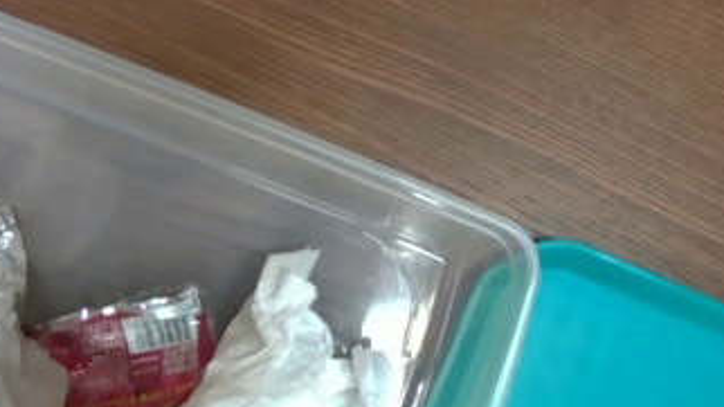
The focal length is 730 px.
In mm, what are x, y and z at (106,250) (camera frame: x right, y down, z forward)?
(-121, 23, 353)

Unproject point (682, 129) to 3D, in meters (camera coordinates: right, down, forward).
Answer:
(0.175, -0.040, 0.393)

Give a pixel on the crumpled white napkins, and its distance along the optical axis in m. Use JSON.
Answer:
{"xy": [284, 405], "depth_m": 0.309}

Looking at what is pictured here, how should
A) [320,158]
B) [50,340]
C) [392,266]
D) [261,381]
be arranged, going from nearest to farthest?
1. [320,158]
2. [261,381]
3. [50,340]
4. [392,266]

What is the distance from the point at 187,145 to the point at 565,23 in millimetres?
207

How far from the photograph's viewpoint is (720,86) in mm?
398

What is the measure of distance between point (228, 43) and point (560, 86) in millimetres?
174

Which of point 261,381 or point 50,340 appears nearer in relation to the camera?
point 261,381

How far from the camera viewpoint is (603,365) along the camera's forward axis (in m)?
0.374

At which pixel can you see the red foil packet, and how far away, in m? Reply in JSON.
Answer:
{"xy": [118, 369], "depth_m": 0.337}

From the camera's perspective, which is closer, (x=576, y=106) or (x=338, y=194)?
(x=338, y=194)

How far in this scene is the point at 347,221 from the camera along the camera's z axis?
14.33 inches

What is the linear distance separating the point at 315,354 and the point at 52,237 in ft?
0.450

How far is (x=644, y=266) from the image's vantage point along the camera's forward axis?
0.383m

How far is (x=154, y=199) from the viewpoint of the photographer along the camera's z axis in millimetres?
357

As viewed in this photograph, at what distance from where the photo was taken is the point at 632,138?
1.281ft

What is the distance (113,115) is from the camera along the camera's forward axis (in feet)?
1.171

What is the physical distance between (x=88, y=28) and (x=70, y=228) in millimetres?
99

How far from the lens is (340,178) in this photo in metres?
0.290
